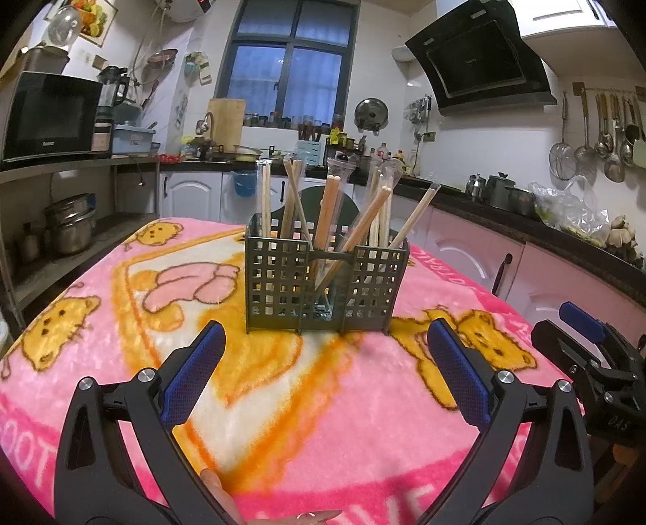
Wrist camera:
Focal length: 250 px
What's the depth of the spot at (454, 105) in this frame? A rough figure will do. Approximately 116 cm
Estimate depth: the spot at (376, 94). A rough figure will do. Approximately 181 cm
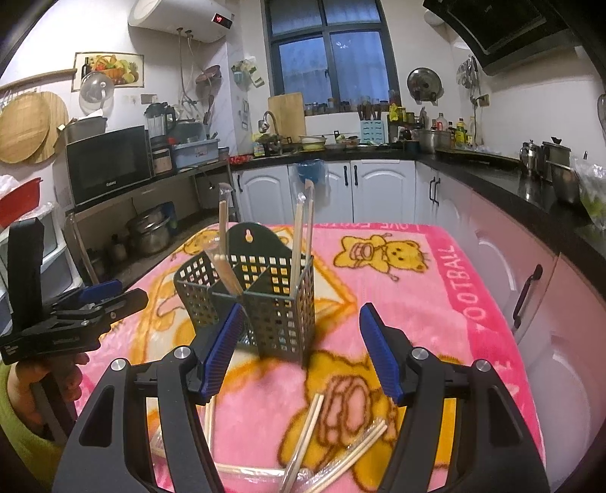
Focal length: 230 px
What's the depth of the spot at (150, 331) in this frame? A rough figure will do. Approximately 33 cm
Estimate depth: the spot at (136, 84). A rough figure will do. Approximately 95 cm
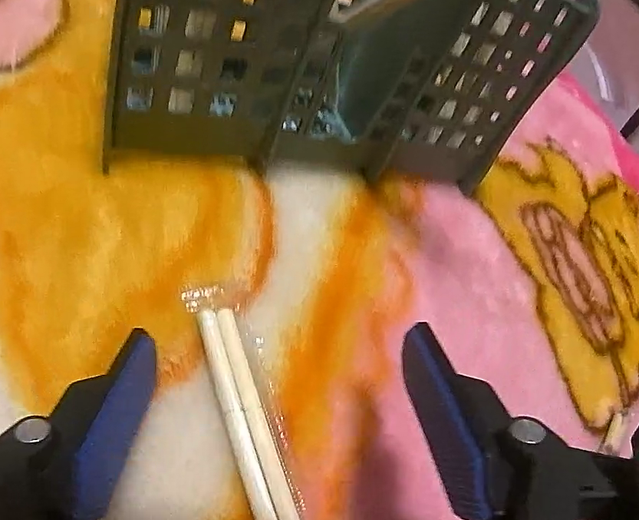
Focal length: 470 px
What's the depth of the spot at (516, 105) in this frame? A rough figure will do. Approximately 19 cm
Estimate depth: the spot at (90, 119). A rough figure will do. Approximately 16 cm
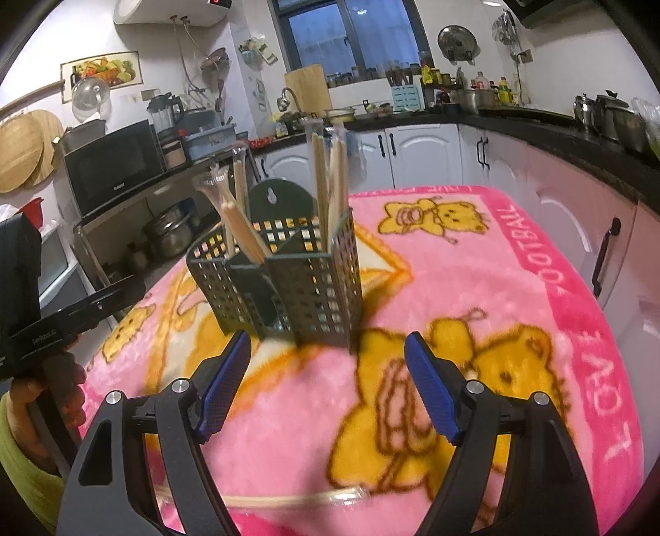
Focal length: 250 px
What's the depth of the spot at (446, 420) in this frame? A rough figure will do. Approximately 6 cm
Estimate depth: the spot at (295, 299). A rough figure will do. Approximately 23 cm
